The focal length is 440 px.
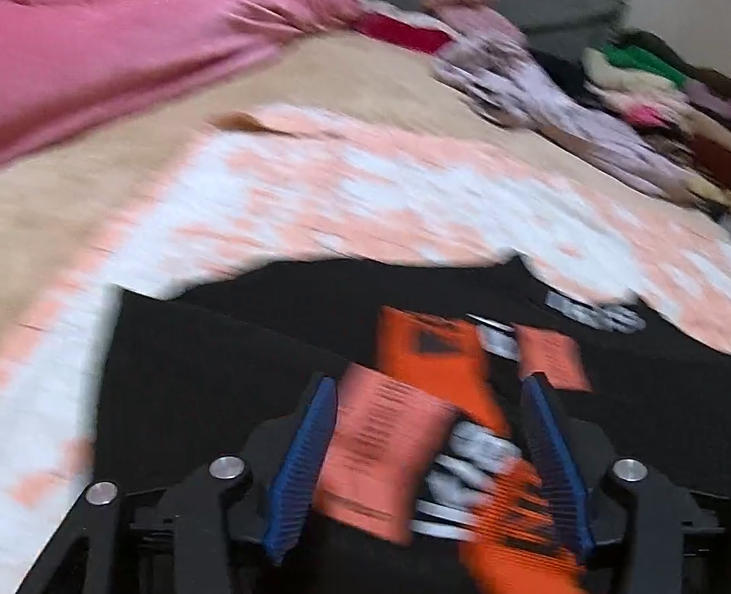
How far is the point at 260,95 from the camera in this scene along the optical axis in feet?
1.975

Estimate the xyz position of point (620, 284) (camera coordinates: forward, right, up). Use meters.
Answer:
(0.391, 0.254, 0.011)

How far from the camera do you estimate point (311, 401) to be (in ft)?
0.350

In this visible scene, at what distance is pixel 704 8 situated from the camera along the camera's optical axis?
146.1 centimetres

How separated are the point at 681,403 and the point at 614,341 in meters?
0.072

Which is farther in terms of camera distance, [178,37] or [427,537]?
[178,37]

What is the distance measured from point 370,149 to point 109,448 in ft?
1.421

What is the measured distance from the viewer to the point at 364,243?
13.16 inches

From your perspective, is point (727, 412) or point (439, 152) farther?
point (439, 152)

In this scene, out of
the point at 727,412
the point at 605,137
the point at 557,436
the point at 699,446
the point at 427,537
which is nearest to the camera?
the point at 557,436

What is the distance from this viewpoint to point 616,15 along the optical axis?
59.95 inches

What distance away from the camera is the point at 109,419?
0.160 meters

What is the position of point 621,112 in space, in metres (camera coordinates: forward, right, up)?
(1.395, 0.979, 0.723)

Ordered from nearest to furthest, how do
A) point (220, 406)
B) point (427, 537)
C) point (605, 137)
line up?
1. point (427, 537)
2. point (220, 406)
3. point (605, 137)

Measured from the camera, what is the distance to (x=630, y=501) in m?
0.062

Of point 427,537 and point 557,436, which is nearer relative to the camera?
point 557,436

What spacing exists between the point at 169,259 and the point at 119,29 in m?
0.401

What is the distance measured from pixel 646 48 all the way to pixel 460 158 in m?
1.522

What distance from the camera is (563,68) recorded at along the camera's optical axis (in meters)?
1.552

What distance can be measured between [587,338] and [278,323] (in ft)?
0.695

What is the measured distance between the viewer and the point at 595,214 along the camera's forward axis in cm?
51.9

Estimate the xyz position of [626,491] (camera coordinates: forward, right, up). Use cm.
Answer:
(6.4, 4.5, -3.6)

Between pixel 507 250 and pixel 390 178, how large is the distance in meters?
0.144
